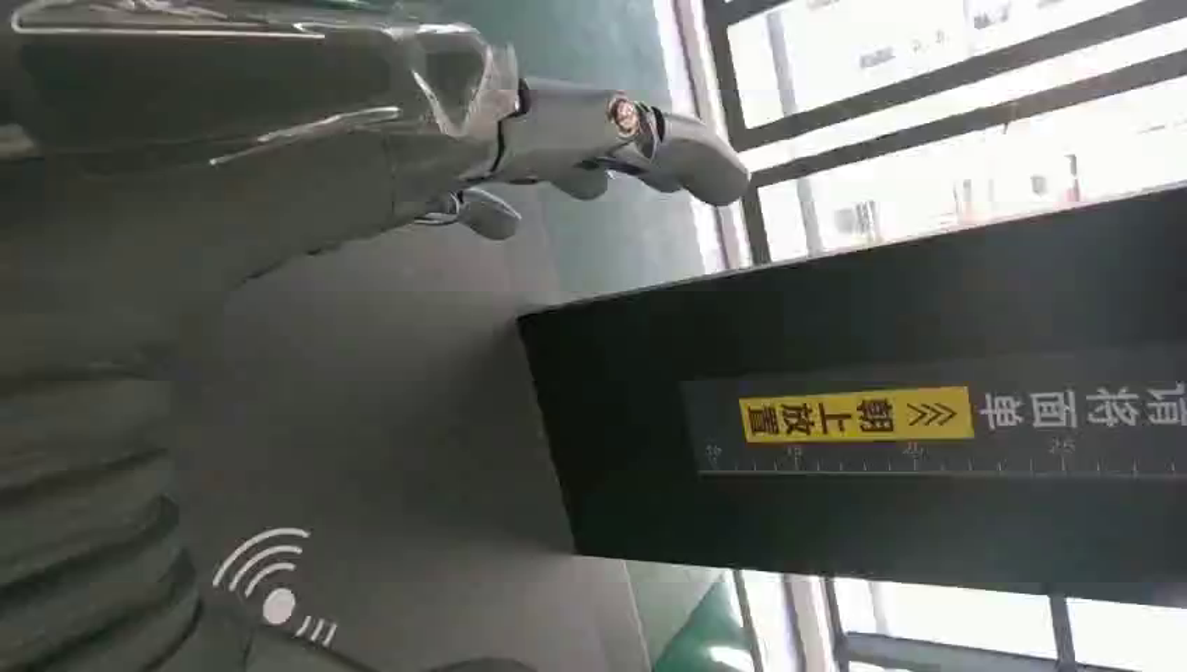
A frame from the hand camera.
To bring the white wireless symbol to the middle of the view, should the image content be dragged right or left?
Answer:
right
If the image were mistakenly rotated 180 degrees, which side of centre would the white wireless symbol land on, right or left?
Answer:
right
